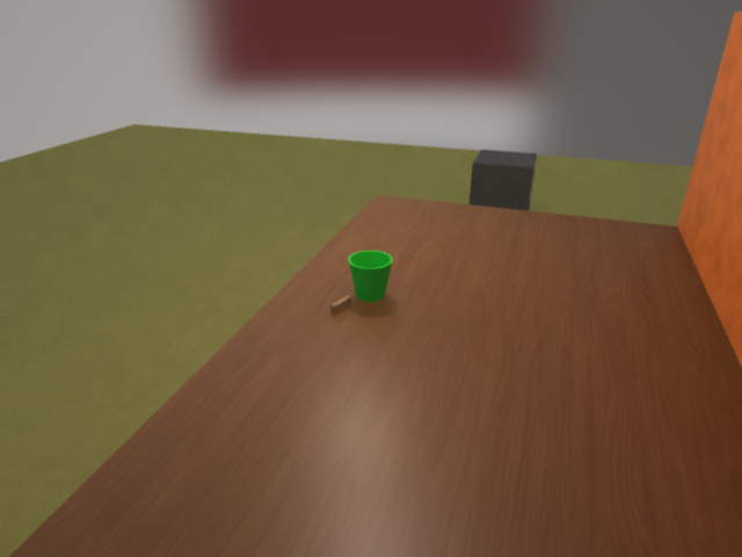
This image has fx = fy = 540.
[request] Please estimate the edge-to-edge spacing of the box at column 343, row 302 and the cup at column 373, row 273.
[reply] About 2 cm
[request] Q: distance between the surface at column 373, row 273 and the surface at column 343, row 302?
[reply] About 8 cm
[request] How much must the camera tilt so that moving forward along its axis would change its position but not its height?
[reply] About 27 deg
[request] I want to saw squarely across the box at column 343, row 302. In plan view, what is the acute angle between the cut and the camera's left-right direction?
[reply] About 39 deg
